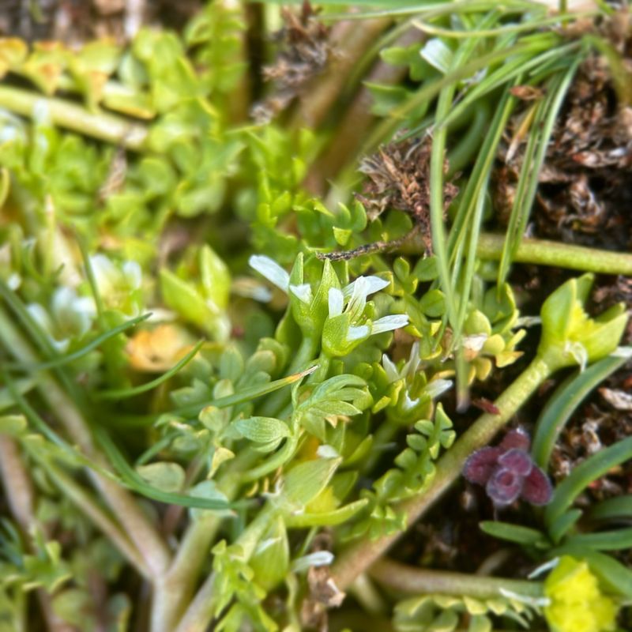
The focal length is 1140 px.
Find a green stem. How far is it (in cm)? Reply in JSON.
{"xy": [445, 471], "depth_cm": 8.5}
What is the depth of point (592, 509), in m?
0.09
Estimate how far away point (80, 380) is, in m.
0.09
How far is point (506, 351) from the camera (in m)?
0.08
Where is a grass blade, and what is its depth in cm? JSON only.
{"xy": [152, 382], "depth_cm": 8.3}
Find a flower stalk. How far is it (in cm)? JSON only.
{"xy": [550, 357], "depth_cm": 8.4}
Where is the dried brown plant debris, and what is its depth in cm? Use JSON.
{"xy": [399, 190], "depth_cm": 8.3}
